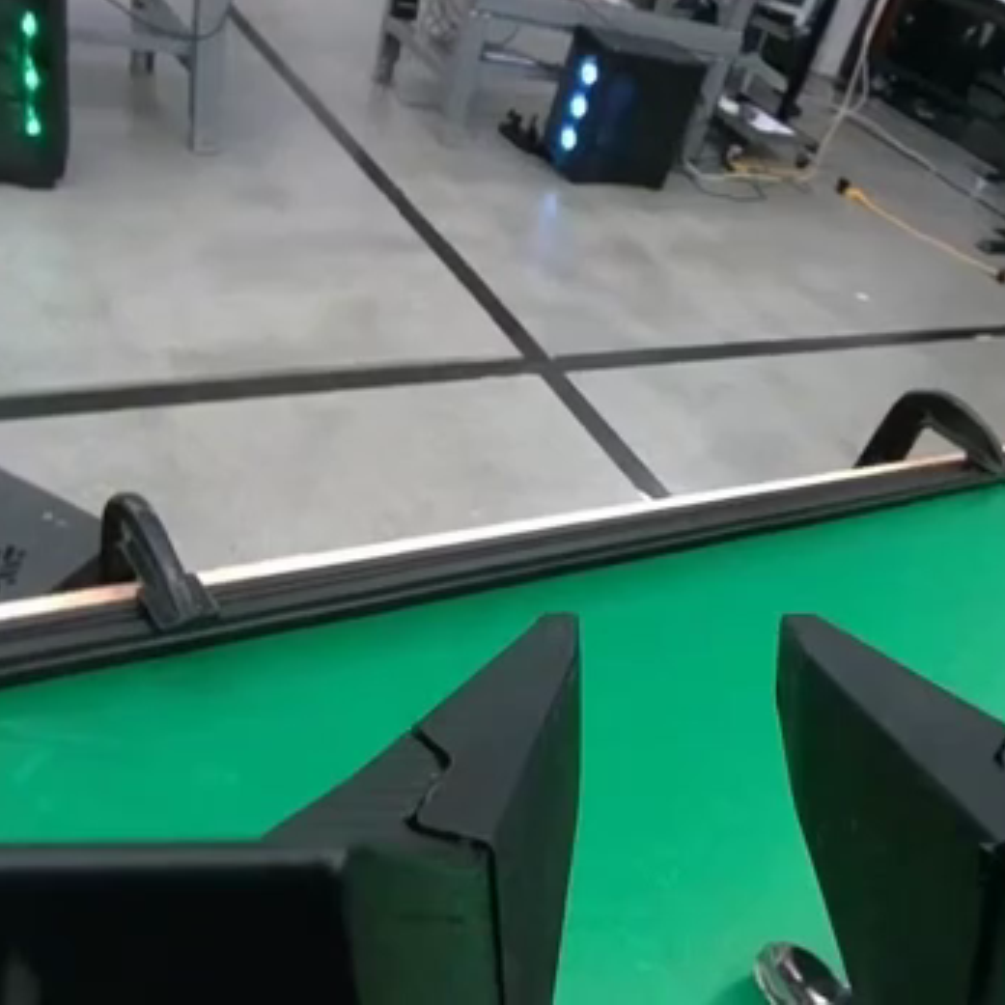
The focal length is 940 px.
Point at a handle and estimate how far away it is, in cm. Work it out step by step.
Location: (928, 409)
Endpoints: (876, 429), (995, 432)
Apparent span = sqrt((995 - 876)^2 + (432 - 429)^2) = 119 px
Real span ≈ 9.2 cm
Distance = focal length * real span / apparent span = 940 * 9.2 / 119 = 72.7 cm
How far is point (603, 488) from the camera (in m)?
1.97
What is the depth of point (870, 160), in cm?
475.1
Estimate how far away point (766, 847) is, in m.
0.40
